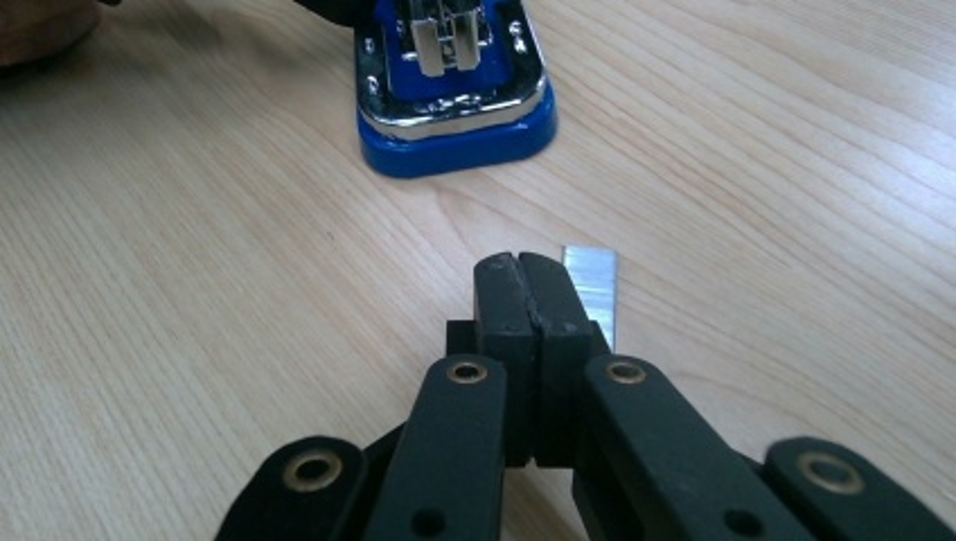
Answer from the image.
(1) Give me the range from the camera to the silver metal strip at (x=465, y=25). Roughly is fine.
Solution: It's roughly 4 inches from the lens.
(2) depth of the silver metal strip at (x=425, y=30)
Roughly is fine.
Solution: Estimated at 4 inches.
